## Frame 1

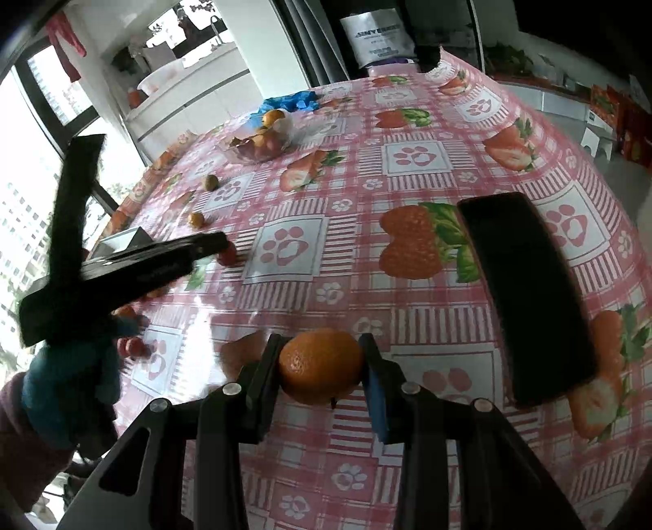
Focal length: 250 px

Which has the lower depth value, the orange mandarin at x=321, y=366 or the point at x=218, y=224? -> The orange mandarin at x=321, y=366.
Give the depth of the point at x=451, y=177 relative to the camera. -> 21.0 centimeters.
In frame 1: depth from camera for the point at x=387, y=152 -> 26.3 centimeters.
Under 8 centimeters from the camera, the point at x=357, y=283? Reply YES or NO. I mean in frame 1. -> NO.
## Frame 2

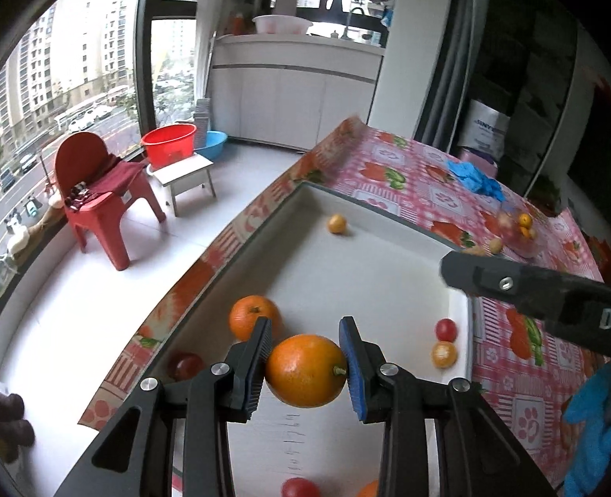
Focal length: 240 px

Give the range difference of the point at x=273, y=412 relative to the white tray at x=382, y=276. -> -10.1 centimeters.
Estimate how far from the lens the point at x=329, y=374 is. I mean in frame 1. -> 8.7 centimeters.
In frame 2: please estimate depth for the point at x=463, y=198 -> 41.7 centimeters.
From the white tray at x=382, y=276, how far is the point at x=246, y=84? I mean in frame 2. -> 165.0 centimeters.
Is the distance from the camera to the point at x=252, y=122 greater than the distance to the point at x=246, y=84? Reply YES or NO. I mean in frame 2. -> YES.
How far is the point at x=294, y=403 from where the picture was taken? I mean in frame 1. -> 14.7 centimeters.
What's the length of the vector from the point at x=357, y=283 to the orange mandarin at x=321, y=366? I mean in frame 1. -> 10.1 centimeters.
